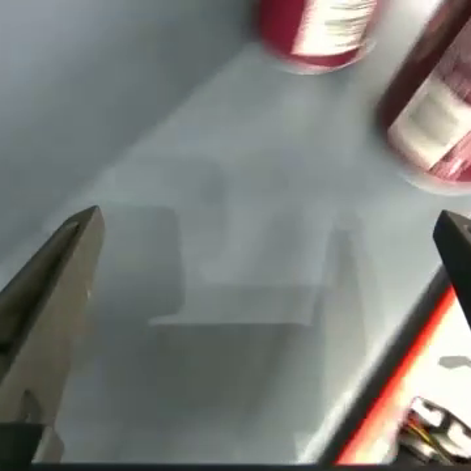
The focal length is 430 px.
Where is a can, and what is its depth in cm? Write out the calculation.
Location: (314, 32)
Edges: (261, 36), (368, 36)
Apparent size = 368 - 261 = 107 px
Physical size ≈ 5.0 cm
Depth = focal length · physical size / apparent size = 430 · 5.0 / 107 = 20.1 cm
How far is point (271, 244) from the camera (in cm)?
16.8
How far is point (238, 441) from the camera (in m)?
0.141
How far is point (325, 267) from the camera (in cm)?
16.6
